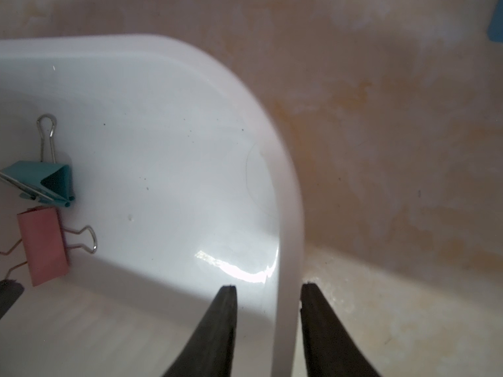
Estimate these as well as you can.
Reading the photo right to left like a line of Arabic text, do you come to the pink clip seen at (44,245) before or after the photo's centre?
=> after
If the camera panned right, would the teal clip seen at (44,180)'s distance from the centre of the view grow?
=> yes
